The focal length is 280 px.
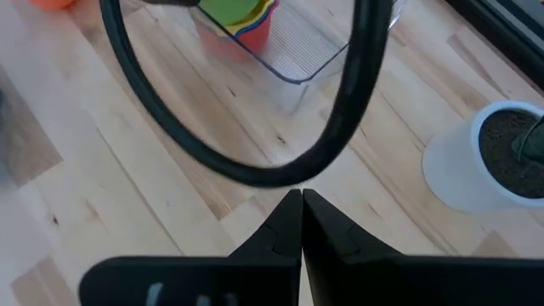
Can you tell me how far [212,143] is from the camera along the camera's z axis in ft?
0.967

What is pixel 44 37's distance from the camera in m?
0.313

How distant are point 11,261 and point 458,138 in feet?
1.406

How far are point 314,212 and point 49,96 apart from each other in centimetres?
34.4

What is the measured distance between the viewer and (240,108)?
12.11 inches

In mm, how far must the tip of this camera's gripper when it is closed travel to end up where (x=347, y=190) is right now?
195

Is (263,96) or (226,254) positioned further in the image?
(263,96)

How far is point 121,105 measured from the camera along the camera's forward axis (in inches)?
11.75

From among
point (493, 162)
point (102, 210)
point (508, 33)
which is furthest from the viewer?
point (508, 33)

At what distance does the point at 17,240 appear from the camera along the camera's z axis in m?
0.256

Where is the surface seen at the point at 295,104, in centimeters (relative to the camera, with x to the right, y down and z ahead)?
(2.2, -5.8, 31.4)

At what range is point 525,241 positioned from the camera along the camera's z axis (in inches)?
11.39

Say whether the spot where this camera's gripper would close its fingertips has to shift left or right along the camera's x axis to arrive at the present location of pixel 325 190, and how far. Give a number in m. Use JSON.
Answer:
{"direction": "right", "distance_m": 0.041}

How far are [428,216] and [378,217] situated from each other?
55 mm

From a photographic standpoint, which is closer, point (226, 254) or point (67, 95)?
point (226, 254)

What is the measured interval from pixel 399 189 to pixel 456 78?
0.542 feet

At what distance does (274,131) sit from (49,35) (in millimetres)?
284

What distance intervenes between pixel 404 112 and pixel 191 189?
0.835 feet

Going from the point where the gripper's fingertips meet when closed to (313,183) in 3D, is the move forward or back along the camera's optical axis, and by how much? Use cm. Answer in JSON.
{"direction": "forward", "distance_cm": 18.2}

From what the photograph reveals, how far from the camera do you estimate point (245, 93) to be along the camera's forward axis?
0.313 meters

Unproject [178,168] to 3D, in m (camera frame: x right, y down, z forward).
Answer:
(-0.101, 0.014, 0.285)

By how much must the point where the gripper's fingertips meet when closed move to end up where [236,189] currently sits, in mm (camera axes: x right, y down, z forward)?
(-51, 17, 175)

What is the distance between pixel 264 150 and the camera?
29.7 centimetres

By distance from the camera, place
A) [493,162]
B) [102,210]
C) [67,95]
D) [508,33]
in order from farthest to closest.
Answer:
1. [508,33]
2. [67,95]
3. [102,210]
4. [493,162]

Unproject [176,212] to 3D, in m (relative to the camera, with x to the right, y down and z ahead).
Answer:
(-0.099, 0.058, 0.273)

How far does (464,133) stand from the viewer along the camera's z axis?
0.246 metres
